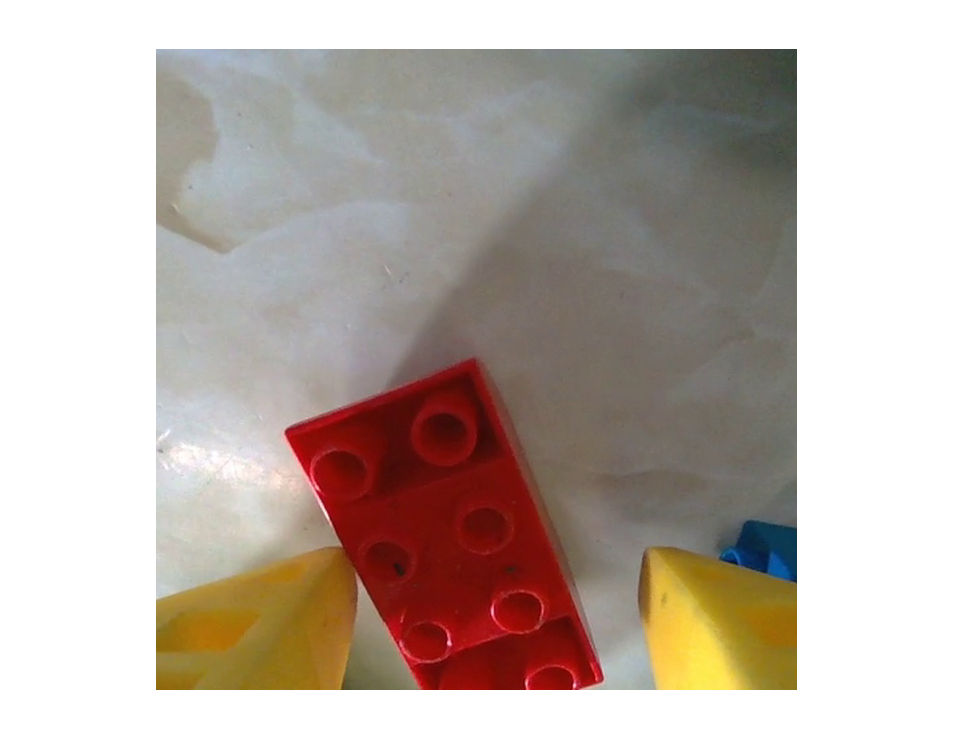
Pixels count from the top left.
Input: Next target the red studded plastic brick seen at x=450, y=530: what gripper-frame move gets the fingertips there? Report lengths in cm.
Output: left by 0.8 cm, up by 1.5 cm, back by 0.5 cm
